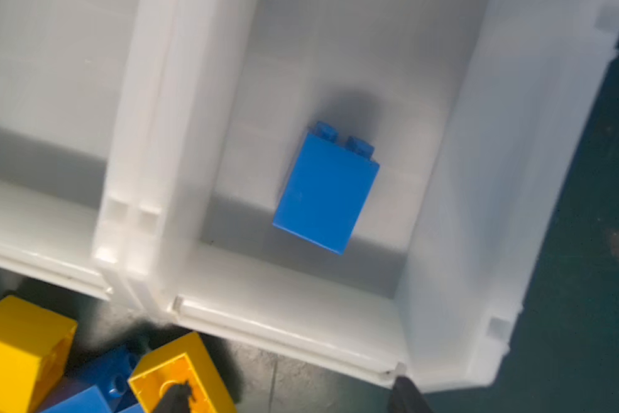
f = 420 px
Relative to the blue lego at (330, 180), tell me if the yellow lego at (12, 345) is right or left in the image. Left.
Against the blue lego at (330, 180), is the yellow lego at (12, 345) down or up in the picture? Down.
Can you tell me whether moving the gripper 190 millimeters forward would bring its fingertips beyond the blue lego at (330, 180)? True or false? True.
